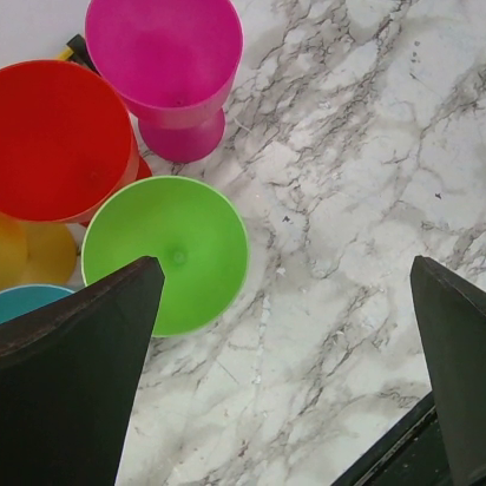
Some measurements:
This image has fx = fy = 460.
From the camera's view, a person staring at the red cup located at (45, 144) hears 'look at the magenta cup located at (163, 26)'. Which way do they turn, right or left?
right
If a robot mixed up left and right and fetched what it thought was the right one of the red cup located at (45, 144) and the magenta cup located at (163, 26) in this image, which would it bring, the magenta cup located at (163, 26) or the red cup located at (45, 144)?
the red cup
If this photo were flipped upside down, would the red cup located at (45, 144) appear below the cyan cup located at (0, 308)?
yes
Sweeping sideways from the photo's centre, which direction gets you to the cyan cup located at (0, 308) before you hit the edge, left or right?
left
